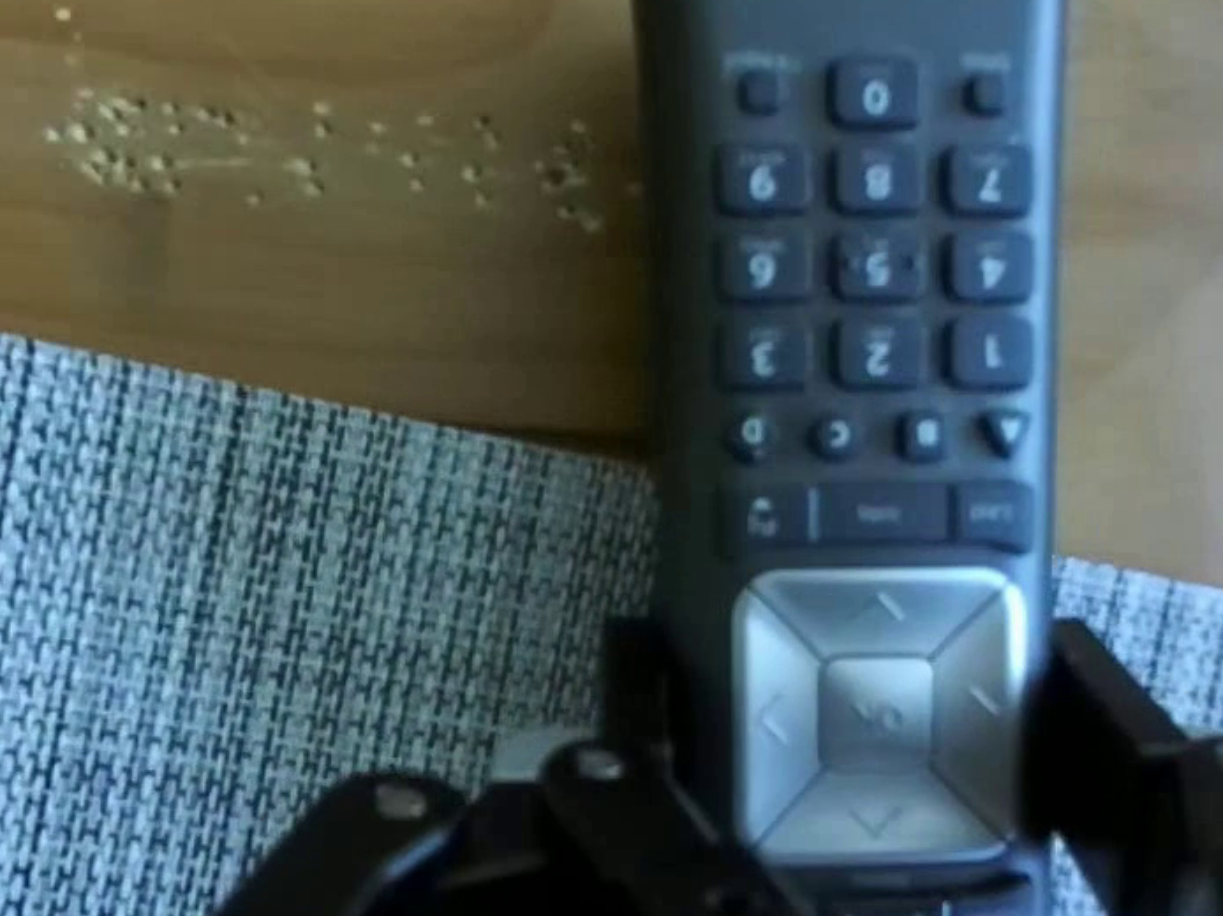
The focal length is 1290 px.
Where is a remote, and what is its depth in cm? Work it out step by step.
Location: (844, 11)
Opposite edges: (656, 430), (1052, 437)
Span in the image = sqrt((1052 - 656)^2 + (437 - 430)^2) = 396 px
Actual span ≈ 4.6 cm
Depth = focal length * actual span / span in the image = 1290 * 4.6 / 396 = 15.0 cm
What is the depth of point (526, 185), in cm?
18.0
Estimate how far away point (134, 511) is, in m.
0.17
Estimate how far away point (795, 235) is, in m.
0.15
